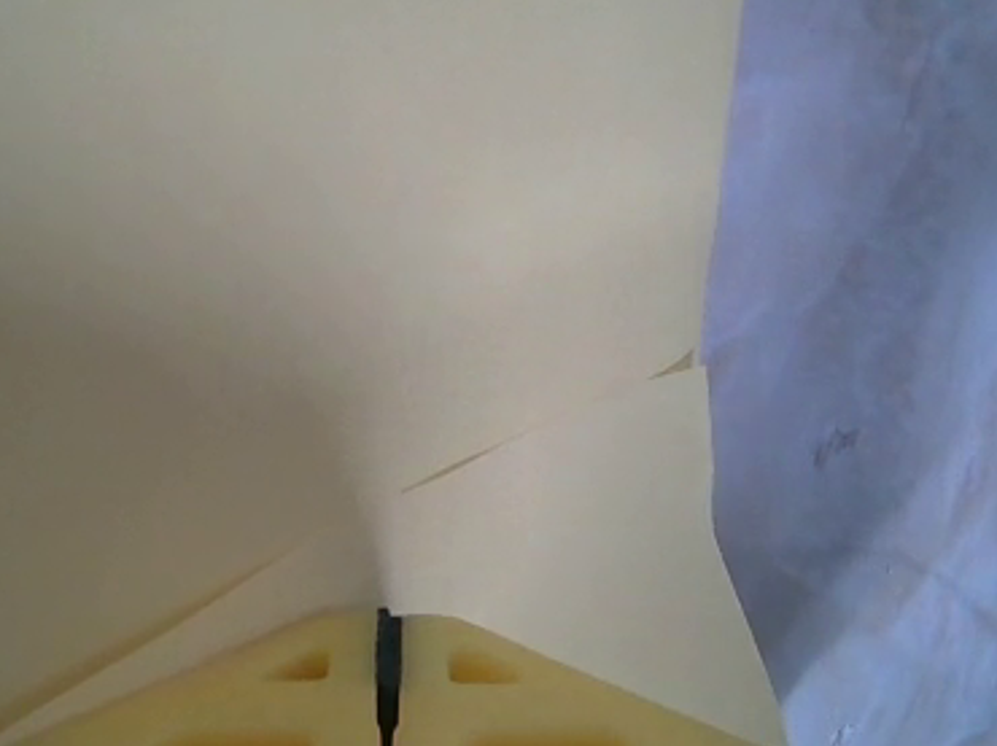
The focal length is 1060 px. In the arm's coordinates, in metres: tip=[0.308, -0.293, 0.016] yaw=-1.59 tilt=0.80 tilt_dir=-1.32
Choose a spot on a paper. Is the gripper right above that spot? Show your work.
Paper: pixel (133, 76)
Where the gripper would land: (370, 655)
Gap right in the image ≈ -0.021 m
Gap up in the image ≈ 0.053 m
Image right, in the arm's axes = (cos(yaw), sin(yaw)) = (cos(-1.59), sin(-1.59)) = (-0.019, -1.000)
Image up, in the arm's axes = (-sin(yaw), cos(yaw)) = (1.000, -0.019)
Move = gap right × image right + gap up × image up = -0.021 × (-0.019, -1.000) + 0.053 × (1.000, -0.019) = (0.053, 0.020) m
New position = tip + move = (0.308, -0.293) + (0.053, 0.020) = (0.361, -0.273) m
Distance to move = √(0.053² + 0.020²) = 0.057 m
Lined up (within 0.02 m)? 0.057 ≥ 0.02, so no
